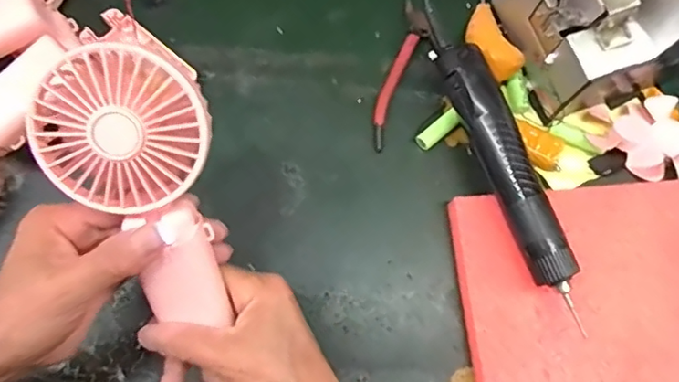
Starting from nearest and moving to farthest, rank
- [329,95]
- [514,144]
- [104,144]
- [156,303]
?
[104,144]
[156,303]
[514,144]
[329,95]

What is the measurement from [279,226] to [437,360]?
0.16 meters

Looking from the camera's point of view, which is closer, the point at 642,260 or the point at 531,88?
the point at 642,260

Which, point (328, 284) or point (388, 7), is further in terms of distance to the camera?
point (388, 7)

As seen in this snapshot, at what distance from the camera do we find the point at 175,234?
317mm

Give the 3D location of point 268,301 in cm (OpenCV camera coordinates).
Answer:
(-4.3, 6.7, 33.9)

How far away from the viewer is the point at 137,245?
299 millimetres

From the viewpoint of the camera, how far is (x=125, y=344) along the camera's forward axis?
0.41 metres

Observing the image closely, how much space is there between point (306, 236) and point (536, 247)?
17.4cm

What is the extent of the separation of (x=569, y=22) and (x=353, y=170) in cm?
19.9

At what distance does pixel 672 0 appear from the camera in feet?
1.28

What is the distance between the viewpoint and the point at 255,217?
1.445ft

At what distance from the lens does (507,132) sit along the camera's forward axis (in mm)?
427

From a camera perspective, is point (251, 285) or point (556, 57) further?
point (556, 57)

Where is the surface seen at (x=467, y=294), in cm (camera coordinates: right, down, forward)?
(9.9, 8.0, 42.9)

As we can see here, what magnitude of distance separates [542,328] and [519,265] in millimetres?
49

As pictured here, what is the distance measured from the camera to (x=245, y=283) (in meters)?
0.35

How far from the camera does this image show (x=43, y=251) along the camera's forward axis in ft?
1.00

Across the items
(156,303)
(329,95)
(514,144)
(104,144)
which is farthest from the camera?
(329,95)

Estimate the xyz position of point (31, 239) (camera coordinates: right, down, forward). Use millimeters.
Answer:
(-169, 27, 305)

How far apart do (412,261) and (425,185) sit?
0.212ft

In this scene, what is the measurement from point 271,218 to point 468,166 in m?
0.17

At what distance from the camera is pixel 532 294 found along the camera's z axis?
419mm
